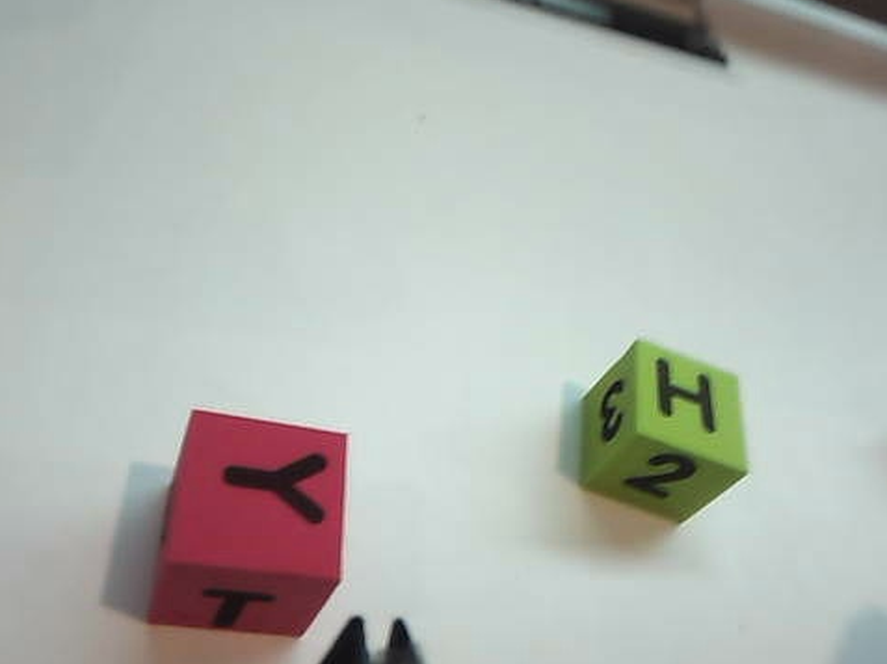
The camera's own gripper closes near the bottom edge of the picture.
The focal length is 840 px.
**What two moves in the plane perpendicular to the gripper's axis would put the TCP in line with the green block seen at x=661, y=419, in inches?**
Aligning the claw with the green block seen at x=661, y=419 in the gripper's frame takes 3.5 inches right and 4.8 inches down.

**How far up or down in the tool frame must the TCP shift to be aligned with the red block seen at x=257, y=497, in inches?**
In gripper coordinates, the vertical correction needed to align with the red block seen at x=257, y=497 is 3.6 inches down.

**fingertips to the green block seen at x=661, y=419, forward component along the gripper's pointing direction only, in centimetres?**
The axial distance from the jaws to the green block seen at x=661, y=419 is 21.2 centimetres.

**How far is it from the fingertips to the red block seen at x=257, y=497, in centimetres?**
Right now, the red block seen at x=257, y=497 is 16.5 centimetres from the gripper tips.

